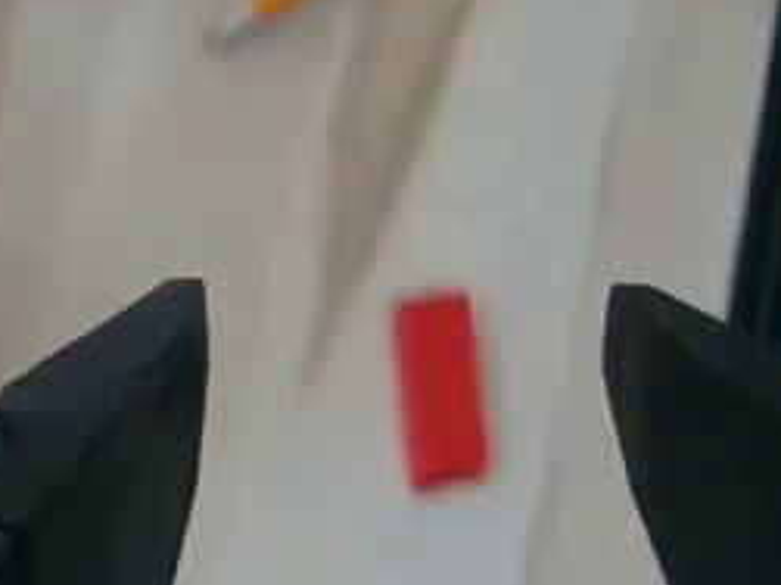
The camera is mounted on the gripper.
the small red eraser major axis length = 2.0 in
